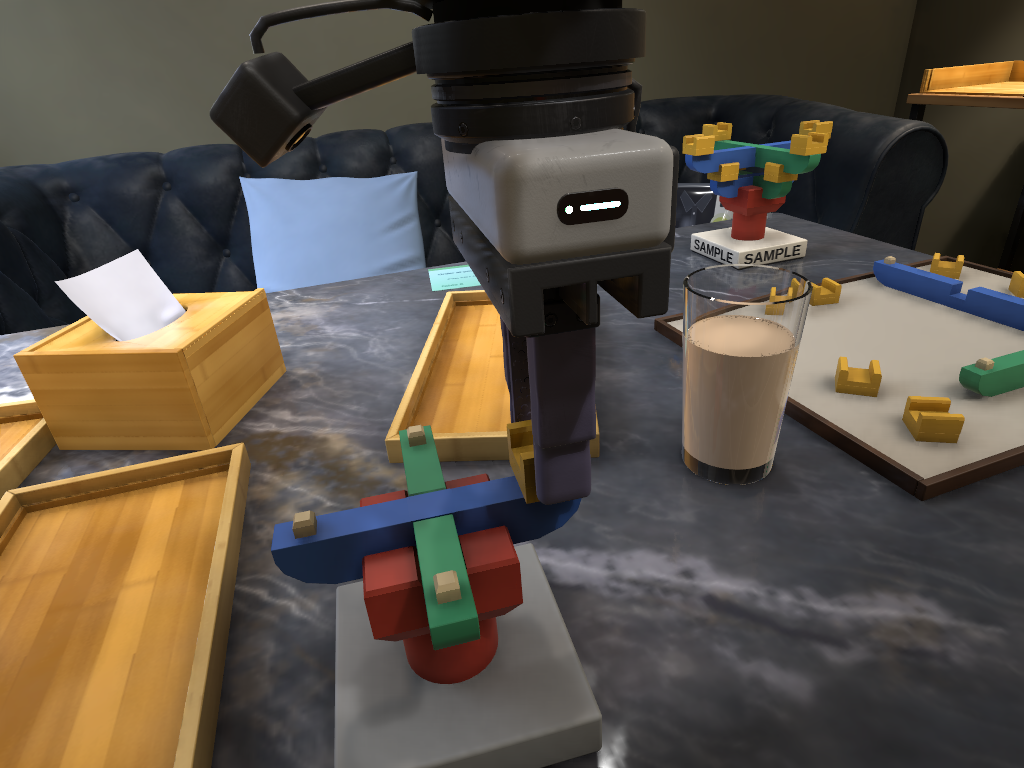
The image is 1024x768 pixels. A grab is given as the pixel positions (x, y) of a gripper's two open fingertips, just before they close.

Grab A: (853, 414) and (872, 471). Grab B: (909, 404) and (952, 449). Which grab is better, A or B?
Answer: B

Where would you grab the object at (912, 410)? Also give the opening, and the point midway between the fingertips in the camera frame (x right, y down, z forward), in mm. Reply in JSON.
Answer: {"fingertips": [[892, 424], [967, 427]], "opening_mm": 48, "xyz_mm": [303, 30, 447]}

